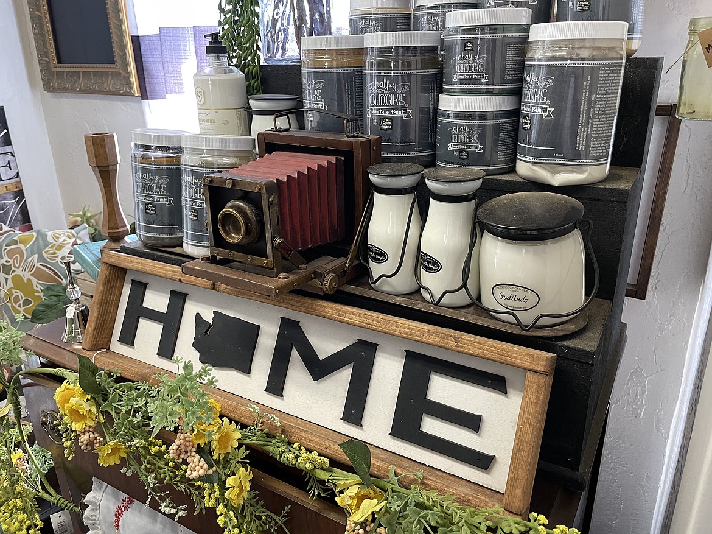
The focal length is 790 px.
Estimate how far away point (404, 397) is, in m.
0.818
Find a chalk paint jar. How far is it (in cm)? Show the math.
Pixel: (570, 101)
Endpoints: (556, 184), (585, 22)
Size in the image = sqrt((585 - 556)^2 + (184 - 22)^2) = 165 px
Physical size: about 16.3 cm
Depth = focal length * physical size / size in the image = 790 * 16.3 / 165 = 78.0 cm
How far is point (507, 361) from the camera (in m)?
0.756
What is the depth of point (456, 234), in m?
0.810
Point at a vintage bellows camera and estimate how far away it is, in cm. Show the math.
Pixel: (288, 214)
Endpoints: (213, 281), (376, 137)
Size in the image = sqrt((376 - 213)^2 + (281 - 137)^2) = 217 px
Physical size: about 23.9 cm
Depth = focal length * physical size / size in the image = 790 * 23.9 / 217 = 87.0 cm
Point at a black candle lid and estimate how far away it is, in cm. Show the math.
Pixel: (531, 215)
Endpoints: (478, 217), (582, 214)
Size in the image = sqrt((582 - 478)^2 + (217 - 214)^2) = 104 px
Physical size: about 10.0 cm
Depth = focal length * physical size / size in the image = 790 * 10.0 / 104 = 76.0 cm
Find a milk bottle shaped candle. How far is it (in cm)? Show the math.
Pixel: (451, 238)
Endpoints: (448, 306), (453, 169)
Size in the image = sqrt((453 - 448)^2 + (306 - 169)^2) = 137 px
Physical size: about 14.1 cm
Depth = focal length * physical size / size in the image = 790 * 14.1 / 137 = 81.3 cm
